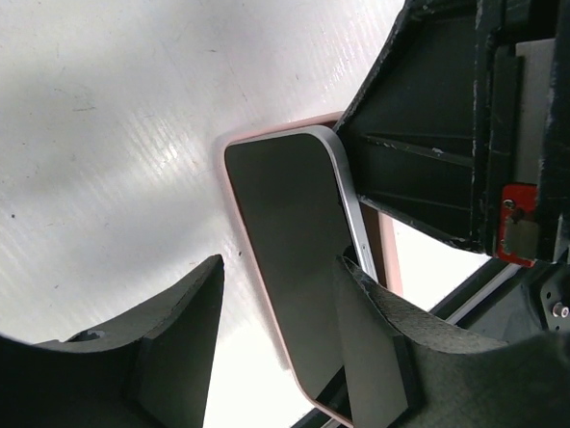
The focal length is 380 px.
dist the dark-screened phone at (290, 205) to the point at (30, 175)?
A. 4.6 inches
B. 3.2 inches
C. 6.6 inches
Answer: A
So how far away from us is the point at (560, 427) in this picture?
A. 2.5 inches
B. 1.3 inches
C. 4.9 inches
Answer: B
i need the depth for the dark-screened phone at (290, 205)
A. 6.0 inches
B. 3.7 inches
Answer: A
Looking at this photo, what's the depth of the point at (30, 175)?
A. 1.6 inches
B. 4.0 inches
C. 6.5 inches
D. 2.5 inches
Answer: C
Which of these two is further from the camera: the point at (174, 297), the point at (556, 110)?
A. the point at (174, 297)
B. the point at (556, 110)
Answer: A
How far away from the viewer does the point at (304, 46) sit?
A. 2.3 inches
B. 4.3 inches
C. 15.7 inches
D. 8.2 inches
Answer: D
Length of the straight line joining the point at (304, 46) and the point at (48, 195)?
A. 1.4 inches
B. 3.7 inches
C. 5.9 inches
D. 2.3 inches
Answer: C
